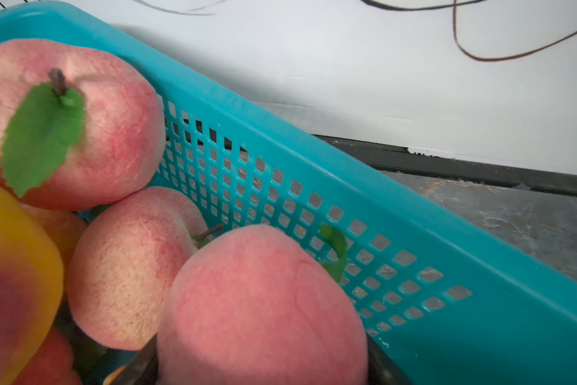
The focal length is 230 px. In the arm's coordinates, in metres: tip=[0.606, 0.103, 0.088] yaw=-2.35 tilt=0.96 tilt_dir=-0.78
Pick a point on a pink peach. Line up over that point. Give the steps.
Pink peach: at (259, 299)
Spot straight below the gripper: (261, 313)
Offset right in the picture: about -0.001 m
Offset up in the picture: about 0.004 m
Picture right, in the arm's axes = (cos(yaw), sin(yaw)) = (cos(-2.35), sin(-2.35)) = (-0.703, -0.711)
Picture up, in the arm's axes = (-sin(yaw), cos(yaw)) = (0.711, -0.703)
Move = offset right * picture right + offset up * picture up = -0.001 * (-0.703, -0.711) + 0.004 * (0.711, -0.703) = (0.004, -0.002) m
Target = tip + move = (0.606, 0.103) + (0.004, -0.002) = (0.610, 0.101) m
Length of the move = sqrt(0.004^2 + (-0.002)^2) = 0.004 m
Lined up before moving (within 0.02 m)? 0.004 < 0.02, so yes
